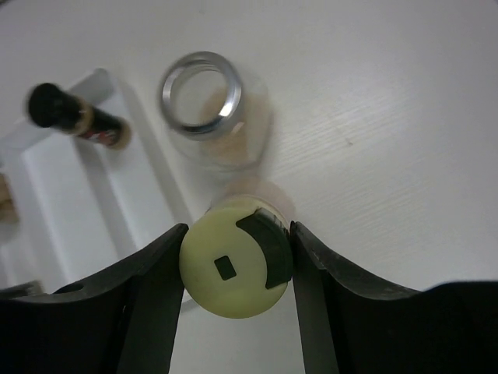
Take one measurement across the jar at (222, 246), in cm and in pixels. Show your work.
True size ≈ 4.2 cm
Edges: (181, 246), (289, 248)
Size in pixels = √((289 − 181)² + (248 − 246)²) = 108 px
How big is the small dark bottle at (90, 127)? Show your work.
True size ≈ 10.9 cm
Edges: (29, 97), (125, 145)
Size in pixels = √((125 − 29)² + (145 − 97)²) = 107 px
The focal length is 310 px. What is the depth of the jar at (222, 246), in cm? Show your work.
Depth = focal length × true size ÷ size in pixels = 310 × 4.2 ÷ 108 = 12.1 cm
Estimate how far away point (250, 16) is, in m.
0.34
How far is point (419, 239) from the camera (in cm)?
28.6
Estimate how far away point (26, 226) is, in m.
0.36
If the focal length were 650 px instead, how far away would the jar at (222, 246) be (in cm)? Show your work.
Depth = focal length × true size ÷ size in pixels = 650 × 4.2 ÷ 108 = 25.3 cm
